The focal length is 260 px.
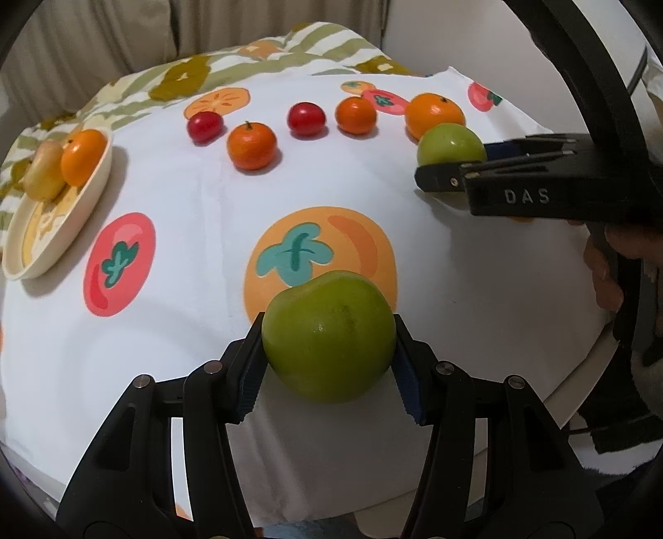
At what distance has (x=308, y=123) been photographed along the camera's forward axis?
189mm

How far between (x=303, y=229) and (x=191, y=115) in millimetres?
209

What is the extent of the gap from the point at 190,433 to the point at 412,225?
0.162 meters

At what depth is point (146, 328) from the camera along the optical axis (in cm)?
11.8

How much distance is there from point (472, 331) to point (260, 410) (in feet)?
0.405

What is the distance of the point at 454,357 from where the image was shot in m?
0.121

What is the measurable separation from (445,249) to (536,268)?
8.7cm

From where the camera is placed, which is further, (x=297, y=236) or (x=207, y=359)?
(x=297, y=236)

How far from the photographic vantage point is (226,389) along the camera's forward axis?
0.064m

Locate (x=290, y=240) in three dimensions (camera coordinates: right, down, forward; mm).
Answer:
(-24, -8, 153)

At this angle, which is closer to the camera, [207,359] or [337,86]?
[207,359]

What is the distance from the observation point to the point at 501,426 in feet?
0.155

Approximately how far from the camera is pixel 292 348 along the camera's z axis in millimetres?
76

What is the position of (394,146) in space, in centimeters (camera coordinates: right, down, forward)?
(5.7, -9.3, 20.4)

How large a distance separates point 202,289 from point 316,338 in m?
0.091

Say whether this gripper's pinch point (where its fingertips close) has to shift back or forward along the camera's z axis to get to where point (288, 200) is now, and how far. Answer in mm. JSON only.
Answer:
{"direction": "forward", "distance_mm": 37}

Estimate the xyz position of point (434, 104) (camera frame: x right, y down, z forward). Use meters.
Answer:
(0.089, -0.128, 0.178)

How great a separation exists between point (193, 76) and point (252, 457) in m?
0.946

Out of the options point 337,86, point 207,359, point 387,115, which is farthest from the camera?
point 337,86

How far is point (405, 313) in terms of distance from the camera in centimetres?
13.3

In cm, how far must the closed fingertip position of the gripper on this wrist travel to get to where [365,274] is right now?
3.4

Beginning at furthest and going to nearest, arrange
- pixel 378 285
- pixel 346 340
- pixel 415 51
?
pixel 415 51, pixel 378 285, pixel 346 340

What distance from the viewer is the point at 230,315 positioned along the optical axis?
127 mm

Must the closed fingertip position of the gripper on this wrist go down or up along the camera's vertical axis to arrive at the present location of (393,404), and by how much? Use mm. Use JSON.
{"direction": "down", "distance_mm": 40}

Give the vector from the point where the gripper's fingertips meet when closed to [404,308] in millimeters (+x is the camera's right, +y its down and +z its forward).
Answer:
(42, -5, 4)

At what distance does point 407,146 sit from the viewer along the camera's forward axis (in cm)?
20.6

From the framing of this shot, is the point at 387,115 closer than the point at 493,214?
No
